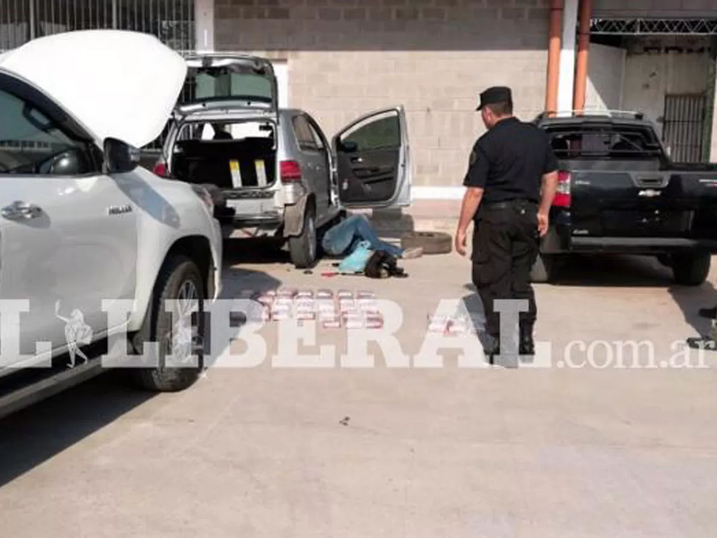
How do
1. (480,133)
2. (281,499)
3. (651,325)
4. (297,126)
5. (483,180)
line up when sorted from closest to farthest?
(281,499) < (483,180) < (651,325) < (297,126) < (480,133)

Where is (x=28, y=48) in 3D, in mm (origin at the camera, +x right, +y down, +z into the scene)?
(-2311, -1544, 5954)

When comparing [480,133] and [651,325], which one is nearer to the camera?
[651,325]

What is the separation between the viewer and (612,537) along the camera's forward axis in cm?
365

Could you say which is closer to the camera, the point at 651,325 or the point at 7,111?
the point at 7,111

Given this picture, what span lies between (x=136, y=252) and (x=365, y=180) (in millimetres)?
6421

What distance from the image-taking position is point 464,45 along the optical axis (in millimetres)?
13315

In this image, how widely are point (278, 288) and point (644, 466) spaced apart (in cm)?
481

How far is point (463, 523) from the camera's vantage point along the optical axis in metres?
3.74

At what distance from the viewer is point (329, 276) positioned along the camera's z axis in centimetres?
929

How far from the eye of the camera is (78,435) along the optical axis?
15.2ft

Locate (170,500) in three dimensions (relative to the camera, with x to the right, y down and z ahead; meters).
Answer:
(-0.85, 1.05, 3.87)

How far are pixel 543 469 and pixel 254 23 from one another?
10555mm

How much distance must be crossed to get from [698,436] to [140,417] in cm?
314

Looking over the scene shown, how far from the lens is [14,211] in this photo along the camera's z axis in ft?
12.3

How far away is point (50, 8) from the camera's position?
543 inches

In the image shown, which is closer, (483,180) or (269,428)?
(269,428)

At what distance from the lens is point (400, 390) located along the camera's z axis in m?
5.52

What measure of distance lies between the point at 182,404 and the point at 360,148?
6530mm

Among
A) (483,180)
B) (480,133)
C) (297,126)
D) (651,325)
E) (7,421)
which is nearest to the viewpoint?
(7,421)

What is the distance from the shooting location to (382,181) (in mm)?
10822

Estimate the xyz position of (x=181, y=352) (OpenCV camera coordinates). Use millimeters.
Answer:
(-1095, 520, 5309)

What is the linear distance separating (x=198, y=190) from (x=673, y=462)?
3403 mm
